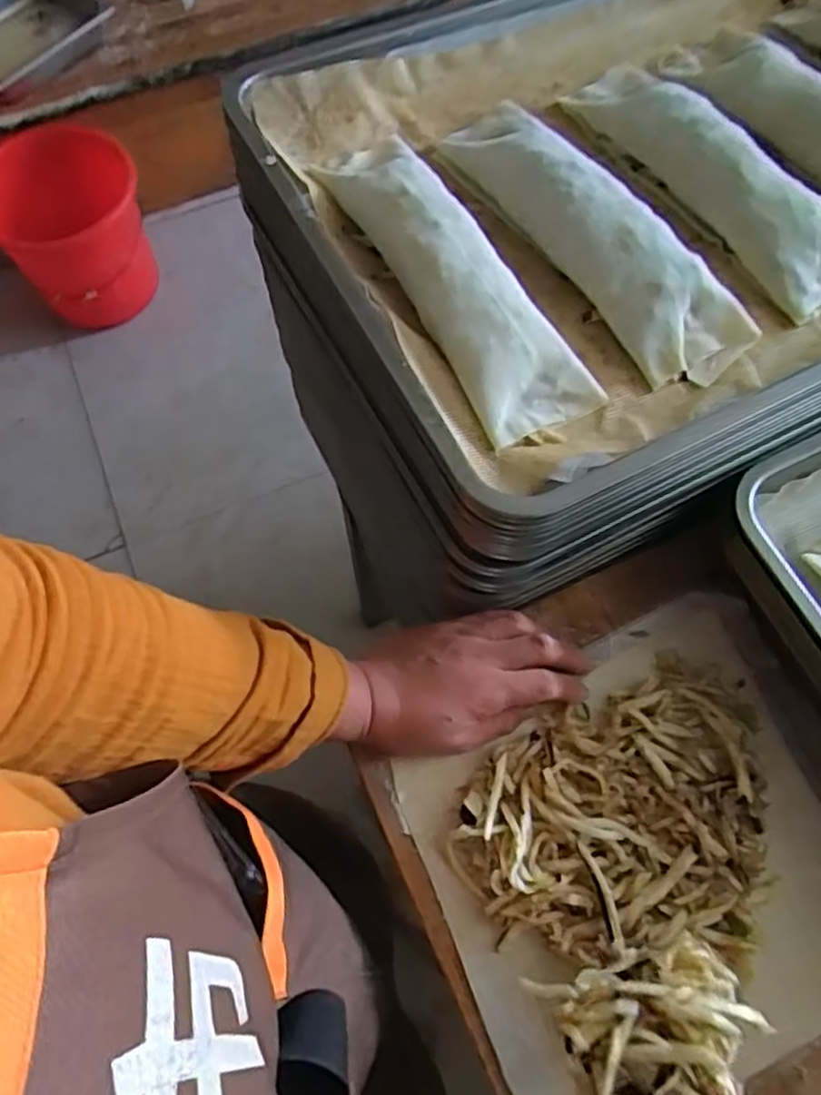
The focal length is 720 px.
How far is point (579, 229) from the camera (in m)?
0.468
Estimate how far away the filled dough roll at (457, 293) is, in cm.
46.7
